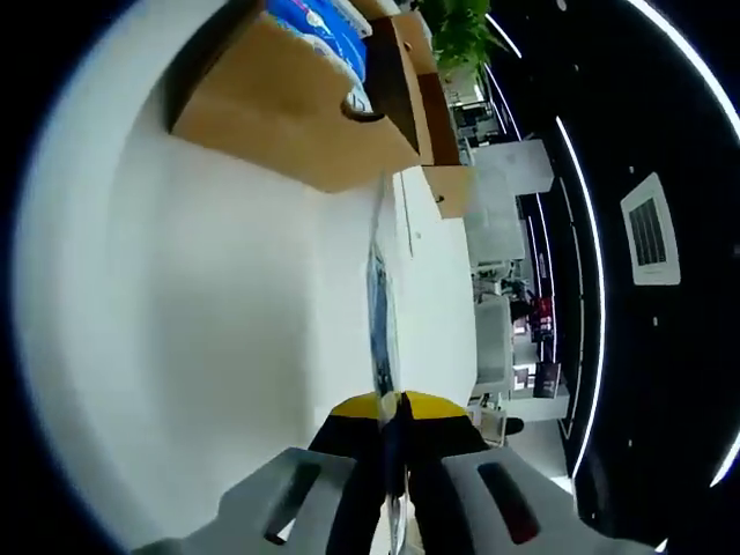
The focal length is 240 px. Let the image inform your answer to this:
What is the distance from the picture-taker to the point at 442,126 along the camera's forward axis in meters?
0.310

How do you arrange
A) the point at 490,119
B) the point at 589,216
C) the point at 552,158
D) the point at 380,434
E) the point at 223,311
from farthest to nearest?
the point at 490,119, the point at 552,158, the point at 589,216, the point at 223,311, the point at 380,434

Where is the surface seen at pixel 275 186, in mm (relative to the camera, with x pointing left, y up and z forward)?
(82, 70, 156)

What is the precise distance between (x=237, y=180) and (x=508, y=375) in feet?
3.345

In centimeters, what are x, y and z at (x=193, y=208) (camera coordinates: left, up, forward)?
(10.9, 4.1, 10.0)

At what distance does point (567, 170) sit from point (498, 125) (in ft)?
6.183

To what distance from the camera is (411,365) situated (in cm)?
32.9

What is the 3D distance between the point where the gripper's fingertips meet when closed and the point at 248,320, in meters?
0.101

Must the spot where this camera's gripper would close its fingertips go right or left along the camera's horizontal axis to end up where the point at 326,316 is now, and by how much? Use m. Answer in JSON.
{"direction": "left", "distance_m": 0.061}

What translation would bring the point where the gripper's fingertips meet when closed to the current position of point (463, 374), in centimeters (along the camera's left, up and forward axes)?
(-20.5, -20.8, 51.4)

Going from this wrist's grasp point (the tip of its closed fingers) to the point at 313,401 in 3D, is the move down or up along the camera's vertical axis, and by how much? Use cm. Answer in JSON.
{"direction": "down", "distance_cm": 3.7}

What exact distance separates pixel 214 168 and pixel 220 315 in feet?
0.296

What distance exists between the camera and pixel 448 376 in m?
0.494

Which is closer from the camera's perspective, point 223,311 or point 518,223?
point 223,311

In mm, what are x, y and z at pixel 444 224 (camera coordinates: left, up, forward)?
(-146, 146, 599)

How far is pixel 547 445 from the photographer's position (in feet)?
10.729

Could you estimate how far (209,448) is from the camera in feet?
0.279

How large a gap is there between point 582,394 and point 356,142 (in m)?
5.424

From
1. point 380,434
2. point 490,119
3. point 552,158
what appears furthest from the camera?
point 490,119

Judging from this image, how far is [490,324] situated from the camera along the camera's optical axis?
3.232 feet

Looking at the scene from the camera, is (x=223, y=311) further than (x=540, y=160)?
No

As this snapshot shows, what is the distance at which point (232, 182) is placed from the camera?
12.4 cm

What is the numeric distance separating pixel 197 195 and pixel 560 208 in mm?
5546

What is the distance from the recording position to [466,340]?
70.7 centimetres

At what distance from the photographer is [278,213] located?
0.158 meters

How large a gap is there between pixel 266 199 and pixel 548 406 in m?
5.473

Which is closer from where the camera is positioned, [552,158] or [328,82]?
[328,82]
